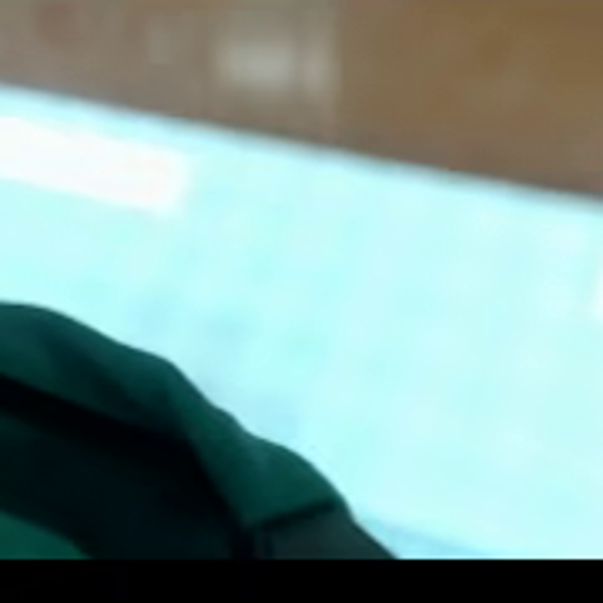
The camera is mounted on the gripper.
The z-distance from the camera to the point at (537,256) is 751 mm.
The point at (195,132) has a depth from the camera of 866 mm.
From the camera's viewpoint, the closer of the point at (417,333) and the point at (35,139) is the point at (417,333).
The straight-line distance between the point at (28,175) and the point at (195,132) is 195 mm.
